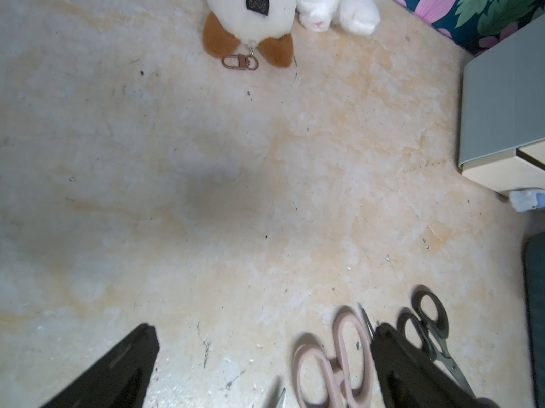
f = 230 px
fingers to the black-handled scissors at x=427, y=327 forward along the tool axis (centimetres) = 8.6
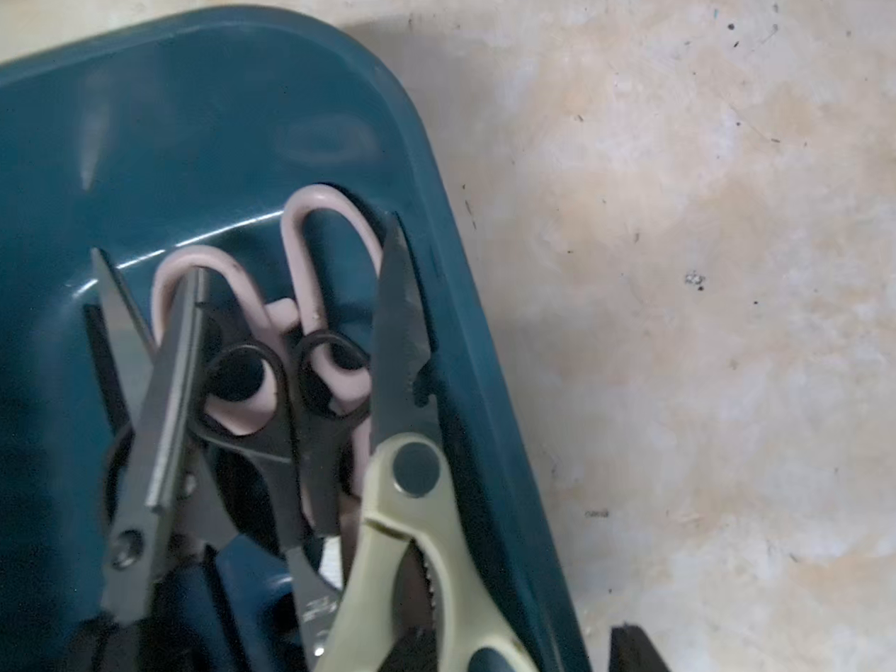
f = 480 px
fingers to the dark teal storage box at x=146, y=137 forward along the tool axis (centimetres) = 8.9
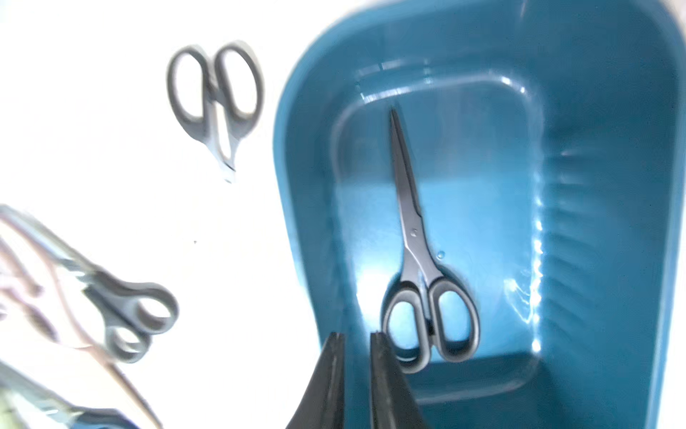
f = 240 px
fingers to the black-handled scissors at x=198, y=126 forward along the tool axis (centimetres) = 10.3
